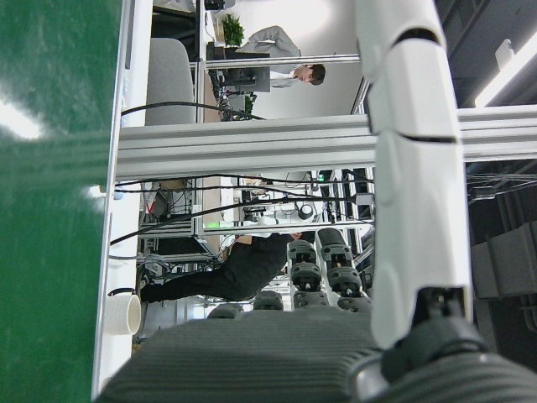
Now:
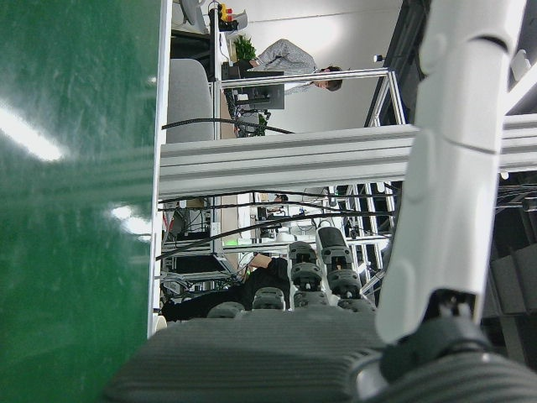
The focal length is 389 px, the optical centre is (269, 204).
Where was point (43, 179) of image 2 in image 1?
out of view
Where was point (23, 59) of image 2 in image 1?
out of view
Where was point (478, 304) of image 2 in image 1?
on the gripper
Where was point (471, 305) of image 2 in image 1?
on the gripper
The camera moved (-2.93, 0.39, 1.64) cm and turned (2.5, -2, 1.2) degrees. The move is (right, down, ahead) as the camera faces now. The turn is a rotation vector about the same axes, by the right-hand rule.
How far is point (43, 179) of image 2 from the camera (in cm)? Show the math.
Same point in image 1: out of view, so can't triangulate
Estimated depth: about 18.7 cm
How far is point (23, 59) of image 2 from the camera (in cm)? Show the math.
Same point in image 1: out of view, so can't triangulate
Estimated depth: about 17.9 cm
